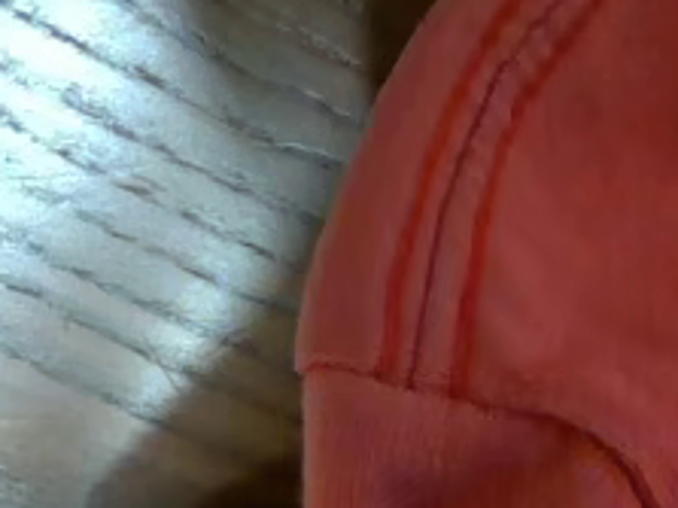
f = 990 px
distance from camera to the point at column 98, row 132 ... 4.4 in
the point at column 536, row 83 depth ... 4.1 in
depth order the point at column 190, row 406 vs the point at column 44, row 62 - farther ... the point at column 190, row 406
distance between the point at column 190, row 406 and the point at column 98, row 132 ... 1.6 in
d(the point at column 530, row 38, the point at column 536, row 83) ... 0.2 in
